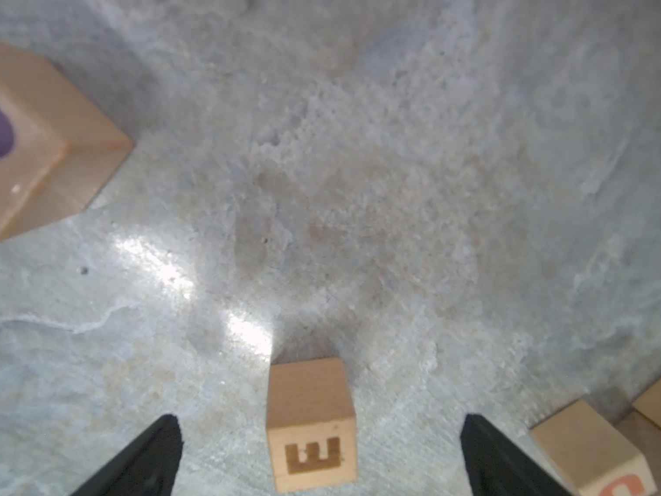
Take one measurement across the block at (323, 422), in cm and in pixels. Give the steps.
True size ≈ 2.9 cm
Opposite edges: (266, 430), (355, 418)
Size in pixels = √((355 − 266)² + (430 − 418)²) = 90 px
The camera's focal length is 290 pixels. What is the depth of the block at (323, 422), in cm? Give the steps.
Distance = focal length × true size / size in pixels = 290 × 2.9 / 90 = 9.3 cm
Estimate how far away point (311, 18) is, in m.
0.083
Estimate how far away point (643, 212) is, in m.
0.116
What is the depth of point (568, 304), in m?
0.128
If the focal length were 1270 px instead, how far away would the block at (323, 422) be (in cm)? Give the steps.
Distance = focal length × true size / size in pixels = 1270 × 2.9 / 90 = 40.9 cm
